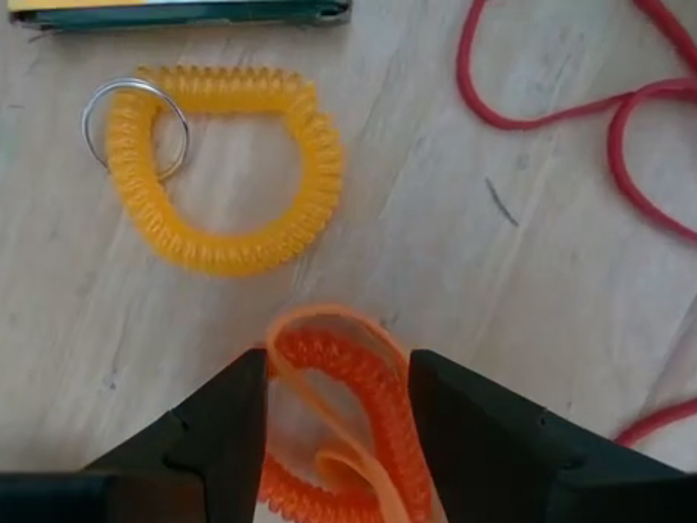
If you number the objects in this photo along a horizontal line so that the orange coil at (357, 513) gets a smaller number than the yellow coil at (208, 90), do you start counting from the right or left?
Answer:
right
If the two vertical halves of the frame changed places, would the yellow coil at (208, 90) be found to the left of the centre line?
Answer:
no
